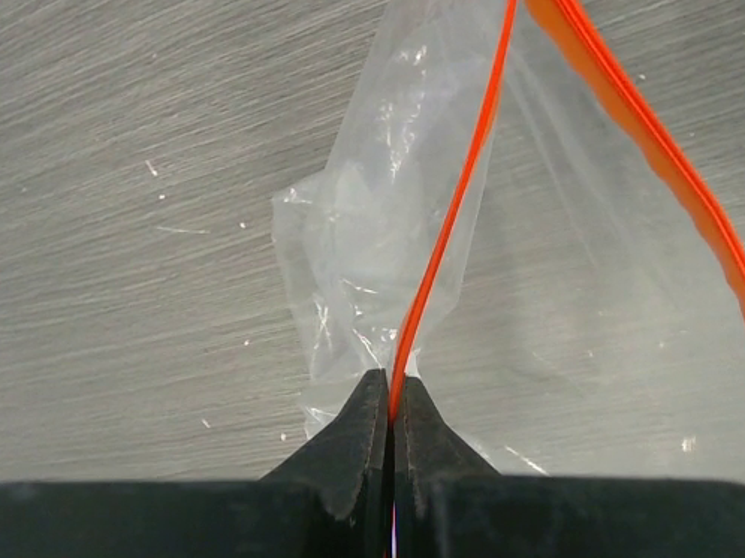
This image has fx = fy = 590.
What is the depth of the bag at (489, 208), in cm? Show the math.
Actual size ≈ 22.4 cm
Endpoints: (302, 182), (739, 243)
Size in pixels = √((739 - 302)² + (243 - 182)²) = 441 px
Distance = focal length · actual size / size in pixels = 590 · 22.4 / 441 = 30.0 cm
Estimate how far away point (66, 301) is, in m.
0.395
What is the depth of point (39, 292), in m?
0.399
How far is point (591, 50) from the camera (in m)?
0.269
